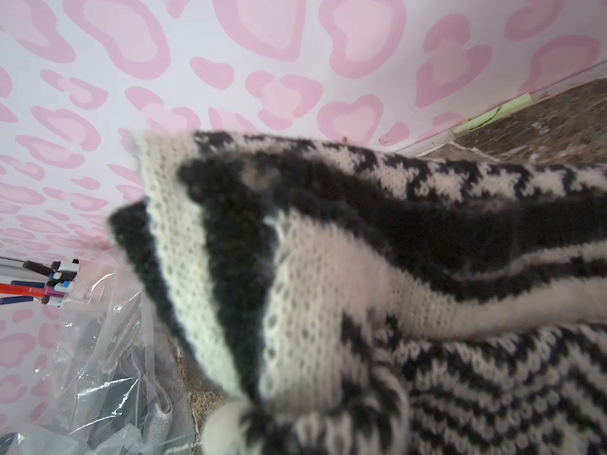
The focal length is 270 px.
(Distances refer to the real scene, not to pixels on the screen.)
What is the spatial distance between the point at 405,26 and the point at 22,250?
2.915 feet

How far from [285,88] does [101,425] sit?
46.4 cm

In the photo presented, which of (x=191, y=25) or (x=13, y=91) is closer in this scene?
(x=191, y=25)

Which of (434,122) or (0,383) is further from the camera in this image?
(0,383)

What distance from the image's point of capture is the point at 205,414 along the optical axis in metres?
0.38

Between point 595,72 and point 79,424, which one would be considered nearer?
point 595,72

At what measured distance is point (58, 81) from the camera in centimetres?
27.8

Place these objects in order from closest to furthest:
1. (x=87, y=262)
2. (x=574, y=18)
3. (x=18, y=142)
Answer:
(x=574, y=18) → (x=18, y=142) → (x=87, y=262)

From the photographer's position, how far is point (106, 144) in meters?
0.35

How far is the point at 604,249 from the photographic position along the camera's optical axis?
0.07 m

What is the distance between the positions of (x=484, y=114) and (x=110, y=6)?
34.3 centimetres

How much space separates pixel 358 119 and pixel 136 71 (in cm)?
21.9

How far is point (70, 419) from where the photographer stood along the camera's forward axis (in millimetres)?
395

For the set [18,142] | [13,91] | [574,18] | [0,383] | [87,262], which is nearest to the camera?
[574,18]

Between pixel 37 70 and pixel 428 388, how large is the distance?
15.16 inches

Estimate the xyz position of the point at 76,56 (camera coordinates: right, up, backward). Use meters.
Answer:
(-0.200, 0.141, -0.254)

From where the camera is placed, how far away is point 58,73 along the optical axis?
0.27m

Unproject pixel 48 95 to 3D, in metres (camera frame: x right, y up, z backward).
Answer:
(-0.258, 0.125, -0.294)

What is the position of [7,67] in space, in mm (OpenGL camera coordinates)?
(-270, 137, -269)

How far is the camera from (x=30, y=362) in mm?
738

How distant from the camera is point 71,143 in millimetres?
354

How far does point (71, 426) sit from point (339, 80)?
528 millimetres

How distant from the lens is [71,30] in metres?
0.23
